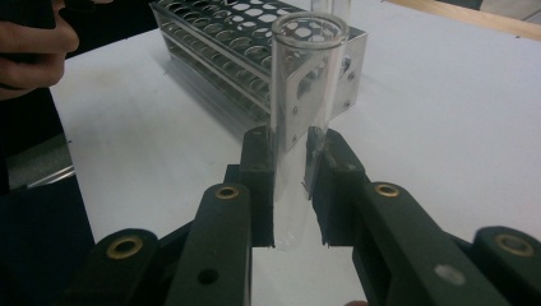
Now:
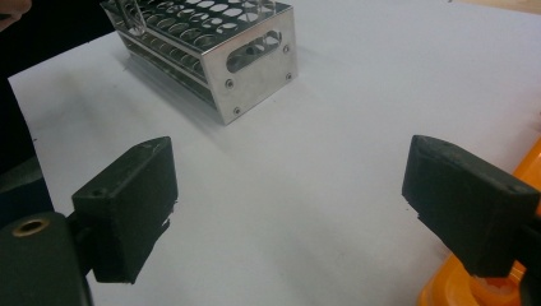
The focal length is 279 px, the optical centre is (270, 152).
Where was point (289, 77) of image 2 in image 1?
[347, 104]
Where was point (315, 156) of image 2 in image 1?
hidden
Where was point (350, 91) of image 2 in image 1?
[414, 128]
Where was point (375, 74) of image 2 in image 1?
[441, 112]
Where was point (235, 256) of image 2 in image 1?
out of view
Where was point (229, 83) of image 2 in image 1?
[295, 111]
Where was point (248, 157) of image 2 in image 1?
hidden
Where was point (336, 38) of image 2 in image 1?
[393, 65]
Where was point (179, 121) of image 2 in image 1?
[226, 140]
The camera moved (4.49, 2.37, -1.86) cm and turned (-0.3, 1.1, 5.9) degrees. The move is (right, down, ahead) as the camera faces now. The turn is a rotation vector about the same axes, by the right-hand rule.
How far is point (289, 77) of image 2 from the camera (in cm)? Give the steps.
Match in image 1: (347, 104)
Lens distortion: small
Without the rotation = (347, 104) rotated by (0.3, -1.1, -5.9) degrees = (336, 95)
Parallax in x = 336 − 289 = 47 px
Pixels from centre = 336 − 270 = 66 px
Depth = (focal length × move right − pixels from centre × move ahead) / parallax = (279 × 4.49 − 66 × (-1.86)) / 47 = (1252.71 − (-122.76)) / 47 = 1375.47 / 47 = 29.3 cm
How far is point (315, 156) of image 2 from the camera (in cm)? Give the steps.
Match in image 1: hidden, so can't triangulate
Depth ≈ 22.3 cm
